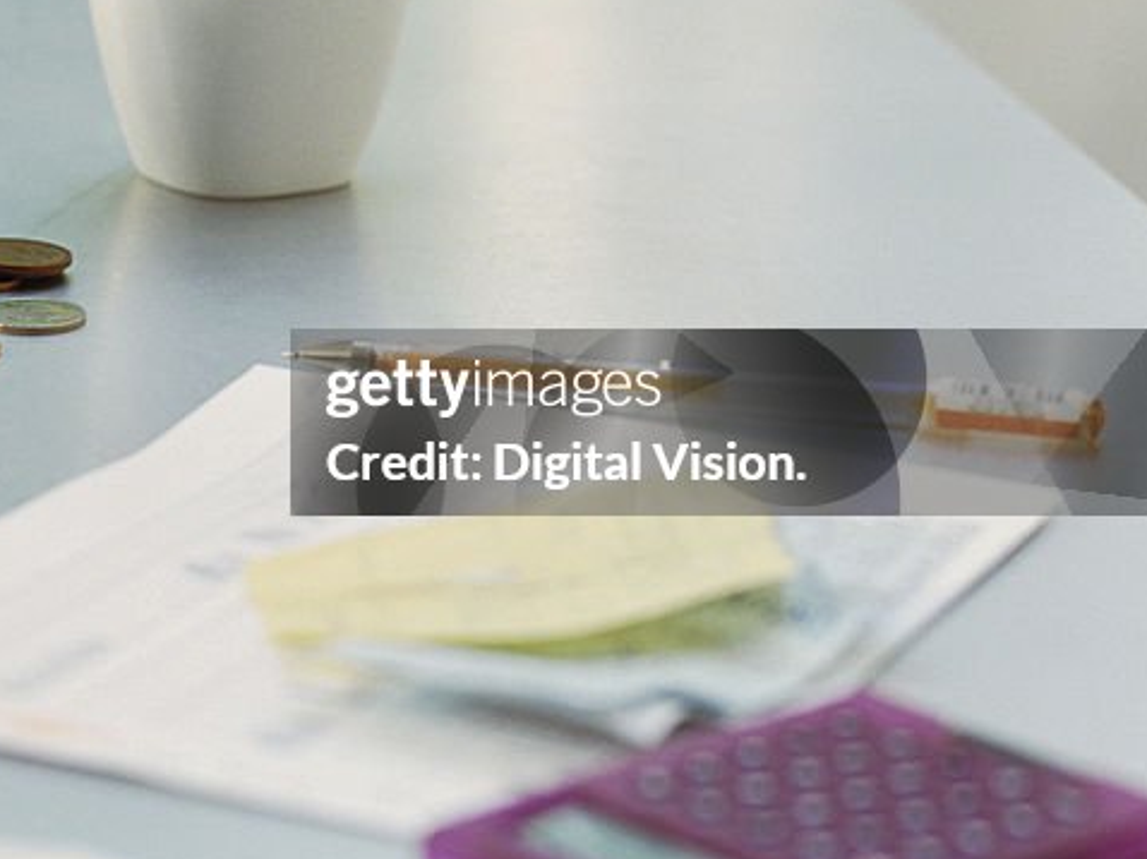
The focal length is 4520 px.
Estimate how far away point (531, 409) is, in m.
0.895
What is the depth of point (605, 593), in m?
0.783
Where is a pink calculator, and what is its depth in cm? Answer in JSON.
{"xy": [795, 850], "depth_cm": 70.8}
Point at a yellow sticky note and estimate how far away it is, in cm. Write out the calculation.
Location: (514, 577)
Edges: (253, 596), (788, 557)
Size in the image = sqrt((788 - 253)^2 + (596 - 557)^2) = 536 px
Physical size: about 9.5 cm
Distance from the camera = focal length * physical size / size in the image = 4520 * 9.5 / 536 = 80.1 cm
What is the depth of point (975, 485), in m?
0.865
